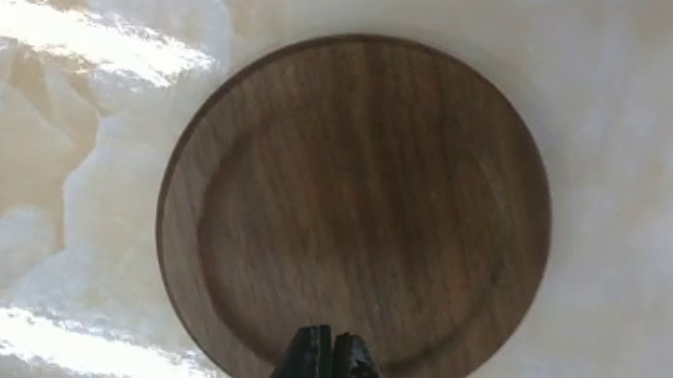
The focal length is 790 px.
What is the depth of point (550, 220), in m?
0.180
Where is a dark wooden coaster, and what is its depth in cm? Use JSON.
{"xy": [355, 195], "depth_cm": 17.5}
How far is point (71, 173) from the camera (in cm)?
17.5
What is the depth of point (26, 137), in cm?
17.2
